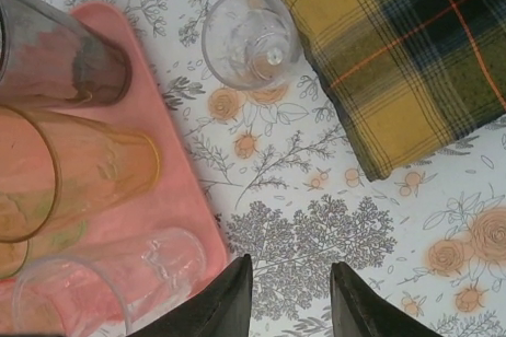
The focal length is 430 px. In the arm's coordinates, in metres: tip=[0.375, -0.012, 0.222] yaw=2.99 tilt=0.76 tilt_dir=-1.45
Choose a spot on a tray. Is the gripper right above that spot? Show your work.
Tray: at (179, 187)
Where the gripper would land: (357, 202)
Offset right in the picture ≈ -0.156 m
Offset up in the picture ≈ 0.009 m
Picture right, in the arm's axes = (cos(yaw), sin(yaw)) = (cos(2.99), sin(2.99)) = (-0.989, 0.151)
Picture up, in the arm's axes = (-sin(yaw), cos(yaw)) = (-0.151, -0.989)
Move = offset right · picture right + offset up · picture up = -0.156 · (-0.989, 0.151) + 0.009 · (-0.151, -0.989) = (0.153, -0.032) m
Goal = tip + move = (0.375, -0.012) + (0.153, -0.032) = (0.528, -0.044) m
Distance to move = √(0.153² + (-0.032)²) = 0.156 m
Lined up (within 0.02 m)? 0.156 ≥ 0.02, so no
